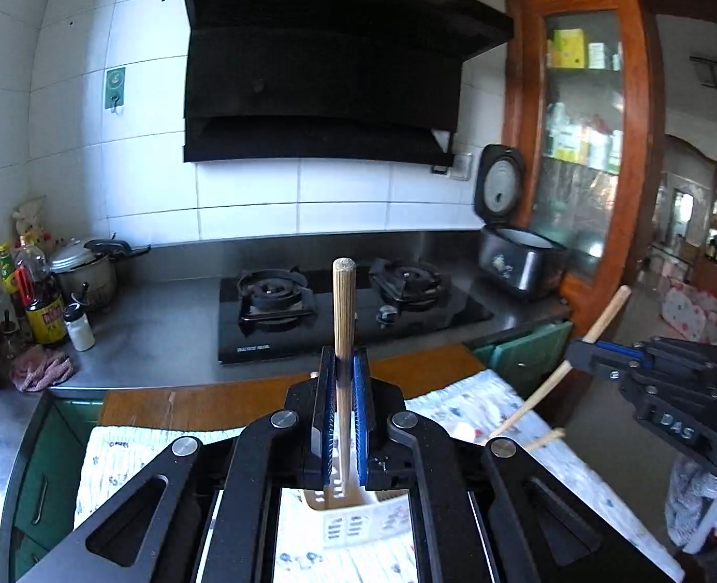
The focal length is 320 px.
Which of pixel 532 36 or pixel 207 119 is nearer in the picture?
pixel 207 119

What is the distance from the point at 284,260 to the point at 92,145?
77.9 centimetres

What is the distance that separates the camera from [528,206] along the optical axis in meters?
1.147

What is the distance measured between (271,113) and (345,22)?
0.345 m

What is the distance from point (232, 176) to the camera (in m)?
0.890

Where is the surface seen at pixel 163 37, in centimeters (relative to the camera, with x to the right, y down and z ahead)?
(-58.1, -76.0, 59.3)

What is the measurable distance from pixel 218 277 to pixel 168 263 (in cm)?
17.8

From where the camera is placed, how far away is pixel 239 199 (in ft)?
3.059

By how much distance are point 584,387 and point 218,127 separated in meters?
1.694

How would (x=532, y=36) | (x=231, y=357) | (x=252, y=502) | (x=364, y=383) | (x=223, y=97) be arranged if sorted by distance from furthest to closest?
(x=532, y=36) > (x=223, y=97) > (x=231, y=357) > (x=364, y=383) > (x=252, y=502)

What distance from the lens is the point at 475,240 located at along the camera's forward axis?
1312 millimetres

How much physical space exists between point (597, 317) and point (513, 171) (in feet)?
2.050

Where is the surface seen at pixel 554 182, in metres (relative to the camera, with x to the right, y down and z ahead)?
(0.780, -0.419, 1.039)

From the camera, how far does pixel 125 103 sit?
645 mm

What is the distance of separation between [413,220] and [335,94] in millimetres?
565

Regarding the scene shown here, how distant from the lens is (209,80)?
2.151ft

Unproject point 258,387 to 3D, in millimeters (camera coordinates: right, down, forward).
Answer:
(-186, 182, 558)

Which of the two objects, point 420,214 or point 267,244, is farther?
point 420,214

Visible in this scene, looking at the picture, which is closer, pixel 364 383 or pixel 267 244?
pixel 364 383

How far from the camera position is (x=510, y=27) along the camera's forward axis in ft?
2.018

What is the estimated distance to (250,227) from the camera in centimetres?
98.6

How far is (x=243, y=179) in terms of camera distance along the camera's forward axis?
0.909 meters

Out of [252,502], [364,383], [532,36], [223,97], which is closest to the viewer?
[252,502]
